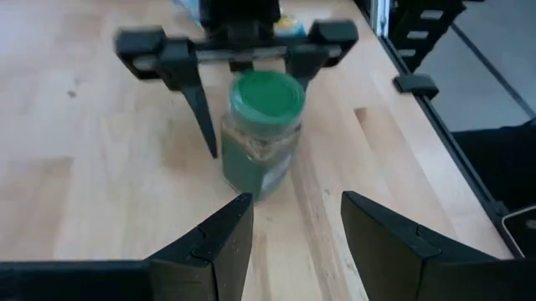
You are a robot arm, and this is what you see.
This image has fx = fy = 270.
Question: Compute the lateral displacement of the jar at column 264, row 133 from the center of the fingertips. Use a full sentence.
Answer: The arm's lateral step to align the jaws with the jar at column 264, row 133 is 1.4 cm to the left.

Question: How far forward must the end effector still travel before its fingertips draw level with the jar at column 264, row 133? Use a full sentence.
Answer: Ignoring sideways offset, the jar at column 264, row 133 is ahead of the fingertips along the tool axis by 5.1 cm.

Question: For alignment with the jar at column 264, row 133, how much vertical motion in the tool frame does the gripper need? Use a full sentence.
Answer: To bring the jaws onto the jar at column 264, row 133 vertically in the wrist view, the gripper should travel 1.4 cm up.

